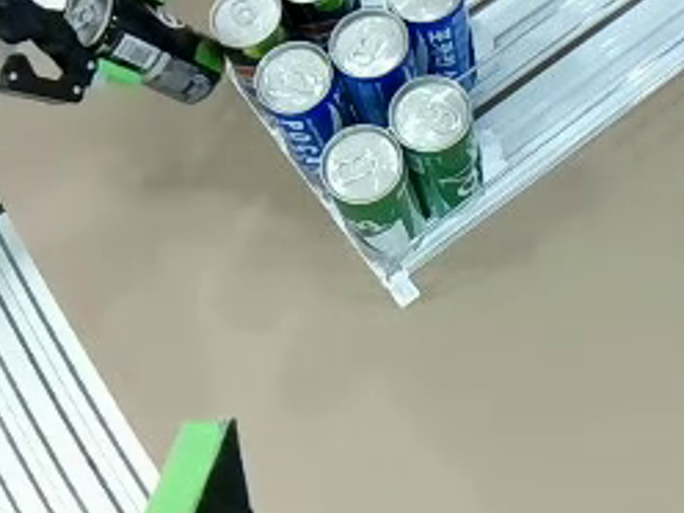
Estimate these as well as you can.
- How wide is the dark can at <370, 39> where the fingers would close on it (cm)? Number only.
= 4.6
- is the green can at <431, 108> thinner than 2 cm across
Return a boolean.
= False
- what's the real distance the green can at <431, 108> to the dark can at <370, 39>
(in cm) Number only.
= 6.5
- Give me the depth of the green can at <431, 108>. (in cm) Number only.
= 61.2
